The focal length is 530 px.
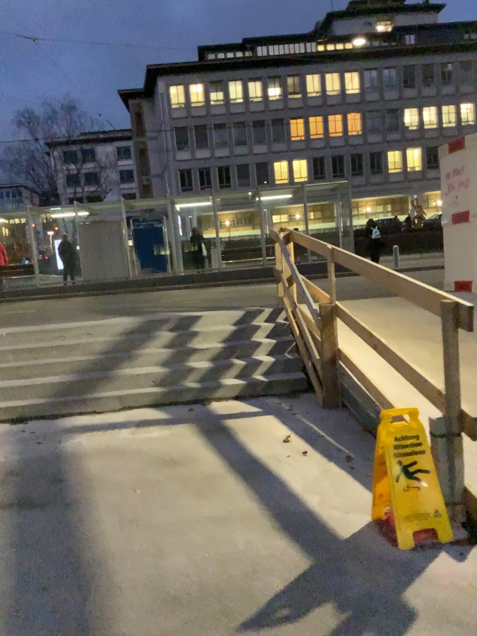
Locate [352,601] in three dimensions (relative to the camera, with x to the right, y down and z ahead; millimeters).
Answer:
(463, 1164, 2111)

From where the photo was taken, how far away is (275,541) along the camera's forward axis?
2650 mm

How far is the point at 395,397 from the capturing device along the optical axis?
13.3 ft

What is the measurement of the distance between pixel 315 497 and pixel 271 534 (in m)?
0.50

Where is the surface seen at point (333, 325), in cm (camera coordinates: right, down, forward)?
(88, 13, 486)

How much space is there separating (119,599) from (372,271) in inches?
95.2

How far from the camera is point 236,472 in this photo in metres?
3.64

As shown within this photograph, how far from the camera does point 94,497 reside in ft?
11.2

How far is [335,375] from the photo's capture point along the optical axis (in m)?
4.88

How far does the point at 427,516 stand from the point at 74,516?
1.99 metres

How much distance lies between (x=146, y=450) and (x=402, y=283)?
2424 millimetres

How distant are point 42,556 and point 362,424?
8.54ft

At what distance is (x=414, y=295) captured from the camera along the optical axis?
2.94 meters

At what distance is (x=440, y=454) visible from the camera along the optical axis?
8.73 ft

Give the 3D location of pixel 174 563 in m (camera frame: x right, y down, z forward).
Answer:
(-0.30, 1.21, 2.52)

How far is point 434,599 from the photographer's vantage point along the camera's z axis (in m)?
2.11

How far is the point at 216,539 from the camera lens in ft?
8.95
